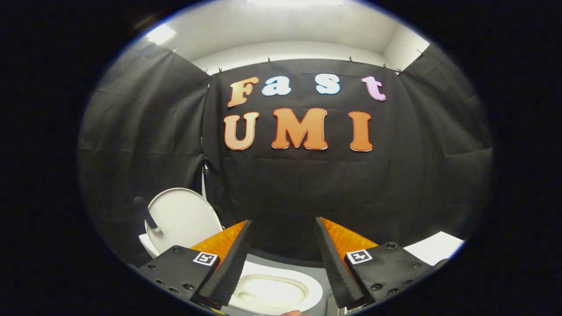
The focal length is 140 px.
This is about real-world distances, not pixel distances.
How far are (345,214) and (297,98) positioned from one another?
1019 millimetres

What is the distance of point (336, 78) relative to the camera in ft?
2.959

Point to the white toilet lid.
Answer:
(181, 218)

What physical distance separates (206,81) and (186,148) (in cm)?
81.9

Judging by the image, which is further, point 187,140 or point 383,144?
point 187,140

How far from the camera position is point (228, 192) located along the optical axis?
46.48 inches

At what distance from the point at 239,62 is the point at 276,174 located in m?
1.493

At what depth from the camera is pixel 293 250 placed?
100.6 cm

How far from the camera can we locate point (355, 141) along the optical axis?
2.830 ft

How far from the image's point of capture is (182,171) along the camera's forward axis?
939 mm

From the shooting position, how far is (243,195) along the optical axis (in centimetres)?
110.6

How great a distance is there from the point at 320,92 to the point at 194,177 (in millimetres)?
1287

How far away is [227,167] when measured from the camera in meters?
1.154

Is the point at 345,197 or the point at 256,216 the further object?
the point at 256,216

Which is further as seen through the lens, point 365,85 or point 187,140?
point 187,140

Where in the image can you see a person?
[293, 312]

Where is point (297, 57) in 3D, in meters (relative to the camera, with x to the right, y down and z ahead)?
(0.123, -1.205, 1.040)

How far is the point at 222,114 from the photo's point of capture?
1134 mm

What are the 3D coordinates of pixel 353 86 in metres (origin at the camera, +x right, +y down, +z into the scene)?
(0.532, -0.687, 0.869)
